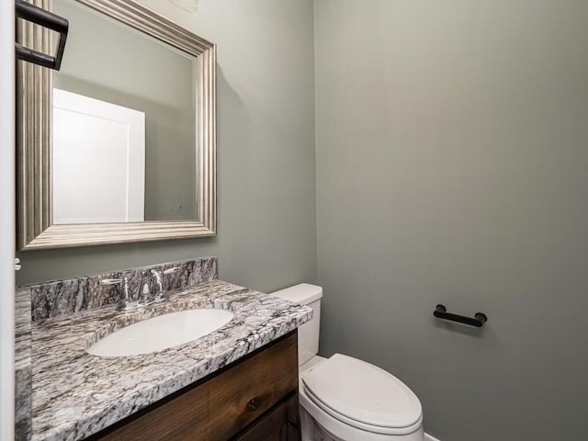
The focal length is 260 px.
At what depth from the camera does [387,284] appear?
1444 millimetres

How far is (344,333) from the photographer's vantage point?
1627 mm

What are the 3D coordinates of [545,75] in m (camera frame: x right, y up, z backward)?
(0.98, 0.56, -1.03)

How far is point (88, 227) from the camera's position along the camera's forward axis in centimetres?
86

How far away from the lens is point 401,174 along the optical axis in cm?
138

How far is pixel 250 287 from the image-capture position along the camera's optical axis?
52.8 inches

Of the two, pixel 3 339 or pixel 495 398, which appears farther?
pixel 495 398

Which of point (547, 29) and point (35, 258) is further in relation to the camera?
point (547, 29)

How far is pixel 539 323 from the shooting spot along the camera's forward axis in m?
1.06

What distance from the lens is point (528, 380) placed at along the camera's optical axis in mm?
1082

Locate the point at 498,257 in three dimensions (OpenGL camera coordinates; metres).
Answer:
(0.88, -0.16, -1.14)

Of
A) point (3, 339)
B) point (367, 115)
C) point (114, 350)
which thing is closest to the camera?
point (3, 339)

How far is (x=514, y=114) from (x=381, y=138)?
0.56 meters

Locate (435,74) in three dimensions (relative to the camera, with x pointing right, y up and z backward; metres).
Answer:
(0.68, 0.70, -1.27)

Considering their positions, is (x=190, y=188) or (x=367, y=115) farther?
(x=367, y=115)

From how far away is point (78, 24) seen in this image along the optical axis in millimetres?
855

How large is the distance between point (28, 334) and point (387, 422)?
0.99 meters

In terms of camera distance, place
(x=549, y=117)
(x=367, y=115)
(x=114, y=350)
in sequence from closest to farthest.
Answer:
(x=114, y=350)
(x=549, y=117)
(x=367, y=115)

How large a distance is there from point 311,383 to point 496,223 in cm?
103

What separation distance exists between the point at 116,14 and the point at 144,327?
41.8 inches

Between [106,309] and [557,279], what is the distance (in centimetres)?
164

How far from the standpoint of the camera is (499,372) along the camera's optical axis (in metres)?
1.14

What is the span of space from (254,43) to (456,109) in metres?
1.04
